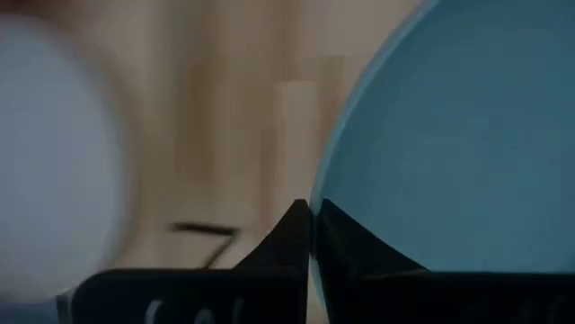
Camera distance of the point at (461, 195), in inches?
I'd estimate 5.1 in.

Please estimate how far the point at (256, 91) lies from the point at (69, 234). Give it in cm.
My estimate is 31.4 cm.

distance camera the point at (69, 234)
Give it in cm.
The point at (69, 234) sits about 38.1 cm away.

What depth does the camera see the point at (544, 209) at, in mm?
Looks like 137 mm.

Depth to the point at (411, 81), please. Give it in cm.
I'd estimate 11.3 cm.

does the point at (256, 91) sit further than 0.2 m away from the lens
yep

